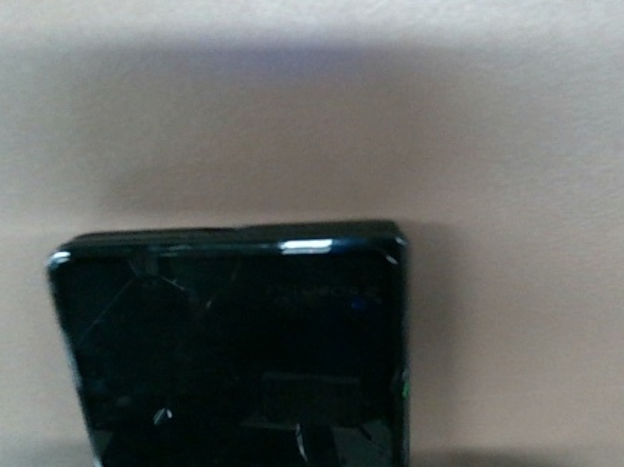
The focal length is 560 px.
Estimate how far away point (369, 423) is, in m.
0.116
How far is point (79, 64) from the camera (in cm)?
9.9
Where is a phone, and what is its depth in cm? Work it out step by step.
Position in the image: (238, 353)
Edge pixels: (89, 429), (407, 425)
Size in the image = sqrt((407 - 89)^2 + (429 - 425)^2) = 318 px
Actual size ≈ 7.0 cm
Distance from the camera = focal length * actual size / size in the image = 560 * 7.0 / 318 = 12.3 cm
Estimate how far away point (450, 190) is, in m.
0.107
